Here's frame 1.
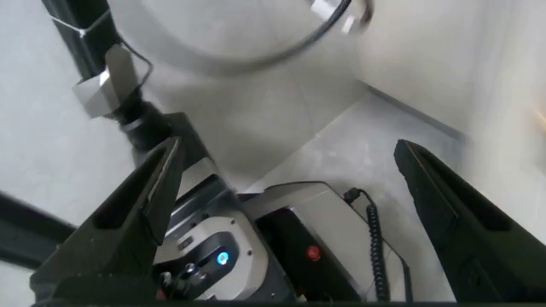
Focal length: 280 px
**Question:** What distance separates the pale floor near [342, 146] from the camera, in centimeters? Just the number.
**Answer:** 99.4

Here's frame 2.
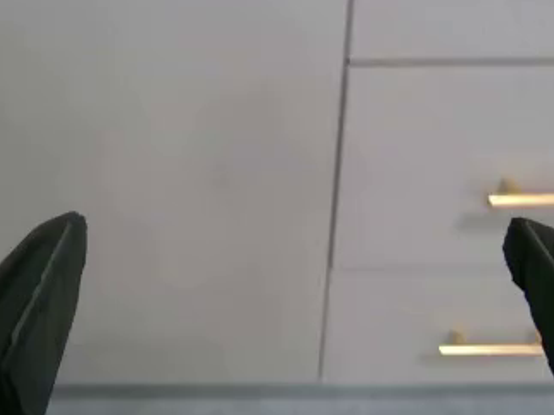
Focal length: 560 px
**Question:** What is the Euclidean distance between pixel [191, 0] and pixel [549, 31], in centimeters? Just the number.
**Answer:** 30.2

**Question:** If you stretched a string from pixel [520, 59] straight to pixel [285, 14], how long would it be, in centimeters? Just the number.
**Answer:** 21.1

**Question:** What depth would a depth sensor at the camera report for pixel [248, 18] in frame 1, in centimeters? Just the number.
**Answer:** 76.4

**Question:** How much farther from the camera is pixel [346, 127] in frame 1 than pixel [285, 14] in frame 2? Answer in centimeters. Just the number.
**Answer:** 54.5

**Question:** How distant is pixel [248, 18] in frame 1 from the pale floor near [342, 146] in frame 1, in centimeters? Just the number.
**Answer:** 52.2

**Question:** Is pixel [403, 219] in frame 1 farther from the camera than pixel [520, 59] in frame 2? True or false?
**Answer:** True

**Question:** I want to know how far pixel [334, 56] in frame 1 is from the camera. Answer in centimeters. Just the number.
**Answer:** 95.1

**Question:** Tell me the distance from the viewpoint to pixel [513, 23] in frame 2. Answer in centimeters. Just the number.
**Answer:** 48.3

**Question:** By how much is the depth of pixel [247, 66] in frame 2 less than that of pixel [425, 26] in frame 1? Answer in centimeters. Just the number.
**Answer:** 8.9

